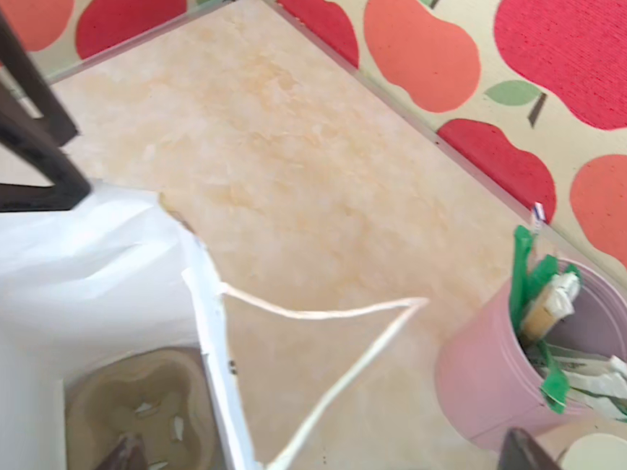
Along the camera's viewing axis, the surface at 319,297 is 0.515 m out.
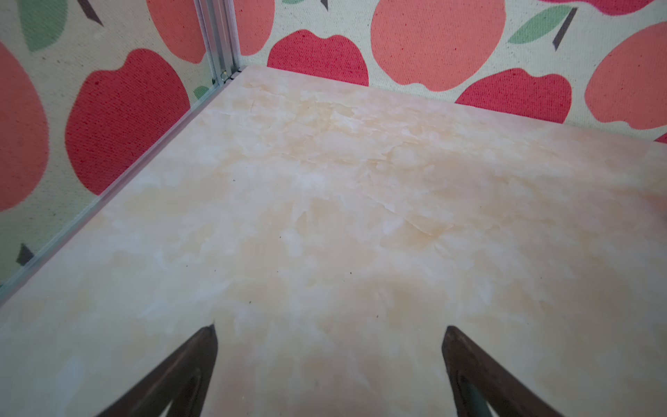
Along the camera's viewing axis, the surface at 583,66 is 0.347 m out.
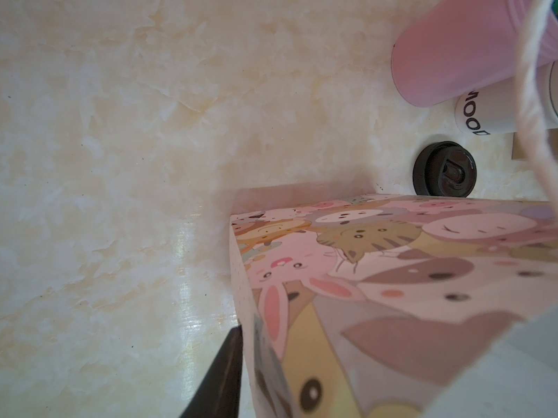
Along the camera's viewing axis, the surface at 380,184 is 0.342 m out.
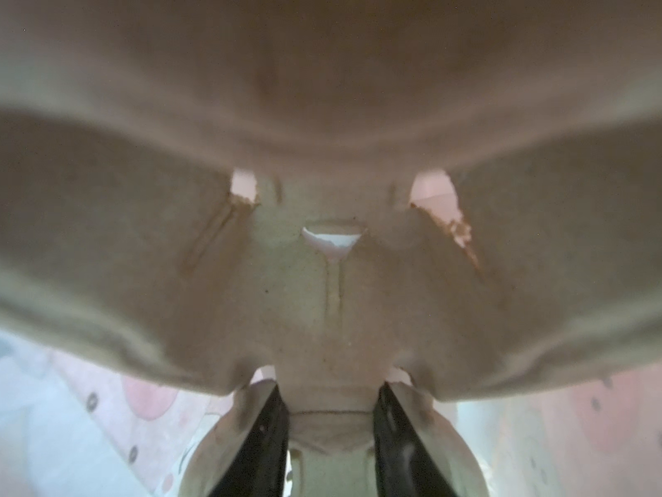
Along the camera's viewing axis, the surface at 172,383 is 0.084 m out.
